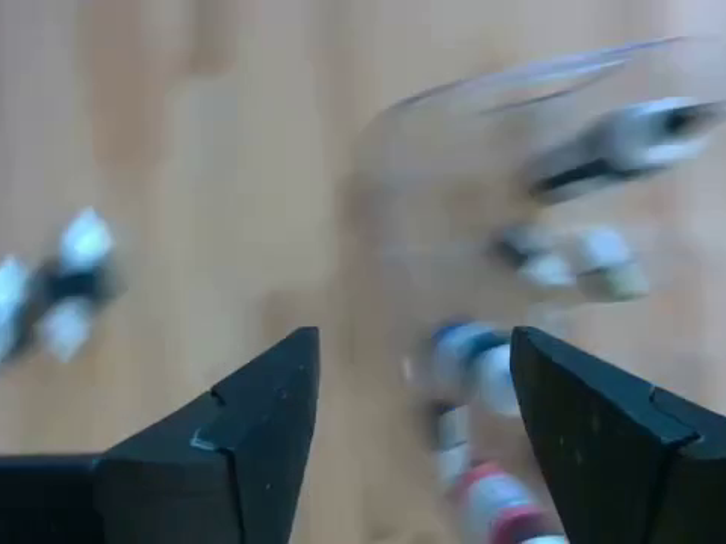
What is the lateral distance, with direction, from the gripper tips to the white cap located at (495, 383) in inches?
Right by 1.5 inches
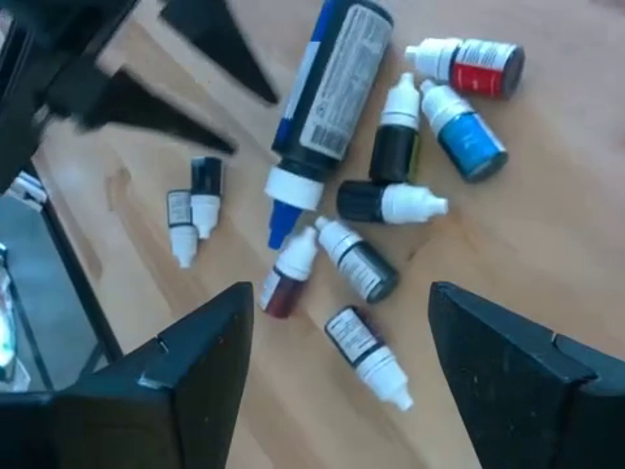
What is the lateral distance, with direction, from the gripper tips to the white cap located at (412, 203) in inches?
Right by 1.2 inches
